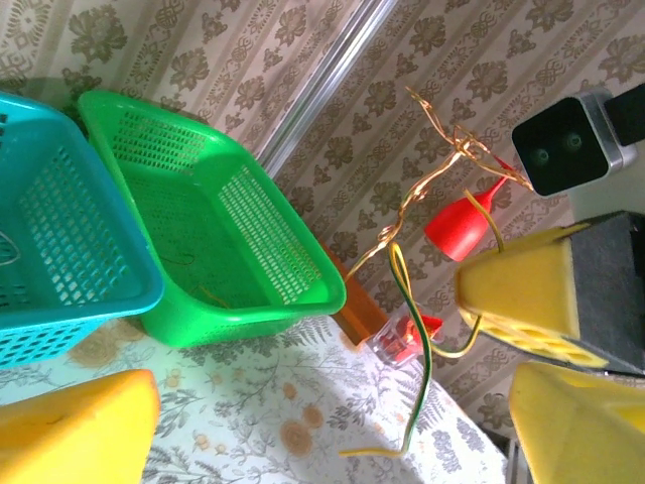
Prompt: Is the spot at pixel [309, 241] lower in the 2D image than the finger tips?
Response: no

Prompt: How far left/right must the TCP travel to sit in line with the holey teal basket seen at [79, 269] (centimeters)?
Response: left by 21.8 centimeters

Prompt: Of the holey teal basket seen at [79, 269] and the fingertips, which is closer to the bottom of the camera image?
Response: the fingertips

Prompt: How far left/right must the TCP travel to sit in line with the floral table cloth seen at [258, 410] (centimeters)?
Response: left by 7.3 centimeters

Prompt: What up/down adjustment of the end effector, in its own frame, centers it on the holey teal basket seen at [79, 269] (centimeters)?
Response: down by 9.8 centimeters

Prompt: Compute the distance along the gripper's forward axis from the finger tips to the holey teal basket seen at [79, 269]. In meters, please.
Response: 0.226 meters

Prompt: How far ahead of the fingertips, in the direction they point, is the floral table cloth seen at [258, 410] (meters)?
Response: 0.221 meters

